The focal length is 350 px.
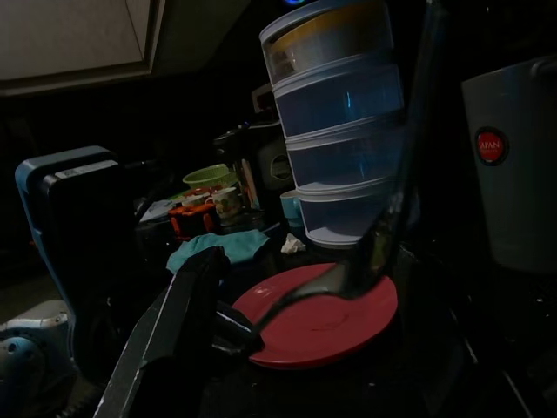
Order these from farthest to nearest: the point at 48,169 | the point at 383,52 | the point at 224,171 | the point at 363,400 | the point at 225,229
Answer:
the point at 224,171 > the point at 225,229 > the point at 383,52 > the point at 363,400 > the point at 48,169

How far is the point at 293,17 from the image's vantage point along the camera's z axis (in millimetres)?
566

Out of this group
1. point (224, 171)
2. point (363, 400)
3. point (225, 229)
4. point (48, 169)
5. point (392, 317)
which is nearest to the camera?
point (48, 169)

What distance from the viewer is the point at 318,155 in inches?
23.96

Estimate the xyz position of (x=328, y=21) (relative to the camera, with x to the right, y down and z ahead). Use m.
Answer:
(0.081, -0.280, 0.547)

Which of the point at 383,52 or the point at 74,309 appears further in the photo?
the point at 383,52

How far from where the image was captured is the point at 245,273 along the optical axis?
634 mm

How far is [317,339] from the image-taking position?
1.255ft

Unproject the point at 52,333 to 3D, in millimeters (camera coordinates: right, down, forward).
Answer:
(-154, 91, 240)

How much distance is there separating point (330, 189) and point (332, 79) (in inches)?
7.07

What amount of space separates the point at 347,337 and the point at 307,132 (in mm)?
357

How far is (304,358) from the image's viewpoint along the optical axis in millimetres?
342

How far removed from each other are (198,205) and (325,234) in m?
0.41

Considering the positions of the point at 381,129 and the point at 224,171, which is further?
the point at 224,171

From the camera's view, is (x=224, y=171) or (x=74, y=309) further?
(x=224, y=171)

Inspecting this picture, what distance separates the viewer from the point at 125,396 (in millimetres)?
59

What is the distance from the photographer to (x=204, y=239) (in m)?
0.76

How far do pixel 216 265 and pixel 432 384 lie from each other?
0.188ft

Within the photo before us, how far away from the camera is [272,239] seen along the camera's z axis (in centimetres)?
76.7

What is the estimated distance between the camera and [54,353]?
24.4 cm

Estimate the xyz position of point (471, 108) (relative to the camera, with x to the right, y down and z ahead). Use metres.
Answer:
(0.230, -0.109, 0.412)

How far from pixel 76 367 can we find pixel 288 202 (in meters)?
0.62

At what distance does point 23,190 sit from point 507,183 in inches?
17.70
